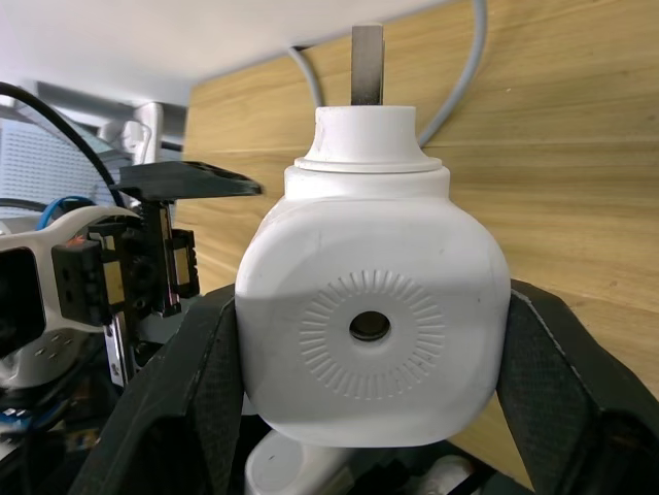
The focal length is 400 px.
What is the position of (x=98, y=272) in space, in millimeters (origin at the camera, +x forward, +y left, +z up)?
(167, 98, -10)

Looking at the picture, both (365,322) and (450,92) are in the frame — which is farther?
(450,92)

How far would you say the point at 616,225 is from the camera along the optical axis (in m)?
0.200

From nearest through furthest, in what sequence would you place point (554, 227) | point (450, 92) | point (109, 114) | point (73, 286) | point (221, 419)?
point (221, 419) < point (73, 286) < point (554, 227) < point (450, 92) < point (109, 114)

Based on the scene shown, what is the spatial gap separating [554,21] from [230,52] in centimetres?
37.8

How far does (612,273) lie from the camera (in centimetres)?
20.0

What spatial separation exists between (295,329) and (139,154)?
84.6 centimetres

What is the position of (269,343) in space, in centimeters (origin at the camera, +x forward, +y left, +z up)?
(8.1, 1.3, -1.9)

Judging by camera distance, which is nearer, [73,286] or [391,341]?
[391,341]

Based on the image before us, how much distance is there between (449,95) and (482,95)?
0.026 m

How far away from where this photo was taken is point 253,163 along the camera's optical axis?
0.465 meters

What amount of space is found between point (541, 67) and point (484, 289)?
217 millimetres

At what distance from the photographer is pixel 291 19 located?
37.9cm

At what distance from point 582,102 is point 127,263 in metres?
0.248

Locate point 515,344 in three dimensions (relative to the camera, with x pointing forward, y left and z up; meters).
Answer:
(0.081, -0.037, -0.019)

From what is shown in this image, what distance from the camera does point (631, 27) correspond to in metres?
0.203

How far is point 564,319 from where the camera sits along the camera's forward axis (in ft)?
0.236

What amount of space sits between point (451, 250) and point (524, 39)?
234 mm

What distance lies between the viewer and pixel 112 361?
18.0 centimetres

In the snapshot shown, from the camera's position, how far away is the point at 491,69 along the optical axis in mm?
258

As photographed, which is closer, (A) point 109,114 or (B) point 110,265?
(B) point 110,265

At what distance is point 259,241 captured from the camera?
0.078 meters

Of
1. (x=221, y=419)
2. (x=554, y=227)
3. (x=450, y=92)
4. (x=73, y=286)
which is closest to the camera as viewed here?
(x=221, y=419)
